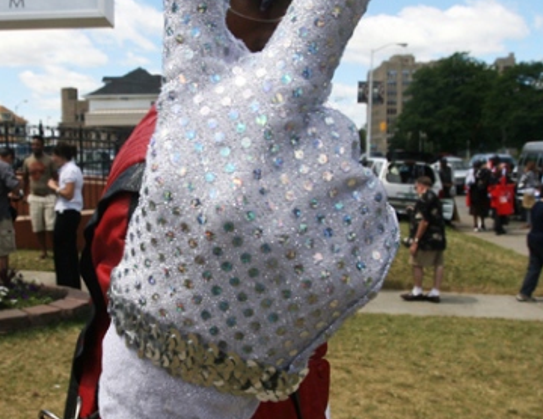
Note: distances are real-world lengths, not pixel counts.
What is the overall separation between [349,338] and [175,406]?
19.9 feet

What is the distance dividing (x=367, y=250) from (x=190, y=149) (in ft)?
0.67

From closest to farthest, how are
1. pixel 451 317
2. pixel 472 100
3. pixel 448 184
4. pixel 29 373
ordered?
pixel 29 373 → pixel 451 317 → pixel 448 184 → pixel 472 100

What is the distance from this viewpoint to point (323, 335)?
68 centimetres

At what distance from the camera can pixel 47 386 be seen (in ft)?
15.5

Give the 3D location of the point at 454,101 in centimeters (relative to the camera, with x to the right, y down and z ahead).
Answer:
(1939, -1144, 7125)

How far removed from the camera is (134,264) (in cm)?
68

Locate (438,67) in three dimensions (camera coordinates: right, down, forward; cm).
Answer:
(1815, -1557, 7331)

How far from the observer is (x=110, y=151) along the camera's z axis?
524 inches

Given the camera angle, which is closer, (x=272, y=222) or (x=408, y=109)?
(x=272, y=222)

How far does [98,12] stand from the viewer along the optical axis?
6.20 meters

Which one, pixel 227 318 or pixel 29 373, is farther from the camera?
pixel 29 373

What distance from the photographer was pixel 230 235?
2.04 feet

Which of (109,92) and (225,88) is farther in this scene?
(109,92)

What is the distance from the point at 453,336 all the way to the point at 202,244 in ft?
22.0

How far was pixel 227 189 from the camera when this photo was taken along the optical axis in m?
0.62

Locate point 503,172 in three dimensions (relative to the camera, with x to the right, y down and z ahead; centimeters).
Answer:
(579, -92, 1687)

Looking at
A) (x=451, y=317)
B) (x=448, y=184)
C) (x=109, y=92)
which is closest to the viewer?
(x=451, y=317)

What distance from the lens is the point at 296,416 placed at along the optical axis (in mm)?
1024

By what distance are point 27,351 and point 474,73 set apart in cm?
7255

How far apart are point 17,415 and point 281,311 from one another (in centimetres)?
418

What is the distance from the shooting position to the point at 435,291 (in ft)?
28.7

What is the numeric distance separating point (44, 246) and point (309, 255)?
9945 millimetres
